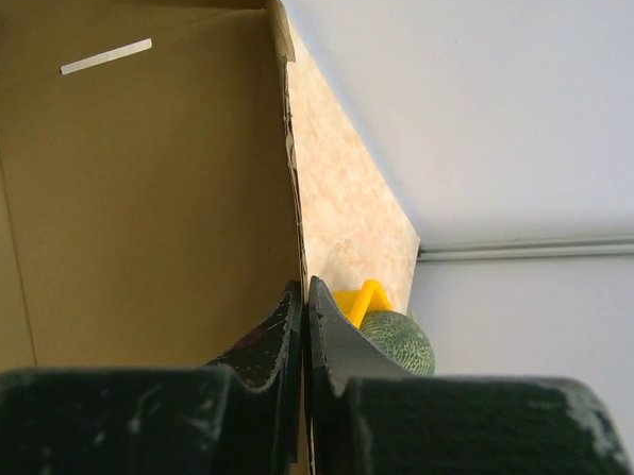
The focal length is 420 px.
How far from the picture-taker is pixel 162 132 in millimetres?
181

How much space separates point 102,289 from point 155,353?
0.04 m

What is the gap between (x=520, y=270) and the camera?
28.93 inches

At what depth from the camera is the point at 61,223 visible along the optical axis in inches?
7.73

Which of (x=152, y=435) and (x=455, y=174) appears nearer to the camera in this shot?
(x=152, y=435)

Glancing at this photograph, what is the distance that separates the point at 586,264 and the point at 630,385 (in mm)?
200

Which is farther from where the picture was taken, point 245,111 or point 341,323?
point 245,111

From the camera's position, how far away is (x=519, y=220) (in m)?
0.70

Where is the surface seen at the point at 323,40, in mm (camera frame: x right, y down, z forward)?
(9, -249, 524)

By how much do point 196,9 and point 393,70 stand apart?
1.337 ft

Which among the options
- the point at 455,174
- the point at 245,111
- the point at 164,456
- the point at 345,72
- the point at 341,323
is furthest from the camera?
the point at 455,174

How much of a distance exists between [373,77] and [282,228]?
1.440ft

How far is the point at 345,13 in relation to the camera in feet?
1.59

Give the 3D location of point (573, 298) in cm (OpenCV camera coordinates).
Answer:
(41.2, 9.7, 66.1)

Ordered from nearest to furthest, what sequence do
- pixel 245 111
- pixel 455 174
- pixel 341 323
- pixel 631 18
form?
pixel 341 323 < pixel 245 111 < pixel 631 18 < pixel 455 174

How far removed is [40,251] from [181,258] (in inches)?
2.99

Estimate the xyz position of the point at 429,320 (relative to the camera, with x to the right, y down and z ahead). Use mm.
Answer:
(207, 153, 767)

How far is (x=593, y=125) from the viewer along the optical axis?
513 millimetres

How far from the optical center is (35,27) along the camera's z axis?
18.8 cm

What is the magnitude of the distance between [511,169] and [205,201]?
1.816 feet

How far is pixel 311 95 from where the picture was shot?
0.52 metres

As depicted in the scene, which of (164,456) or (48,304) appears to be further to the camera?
(48,304)

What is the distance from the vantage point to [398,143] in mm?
633
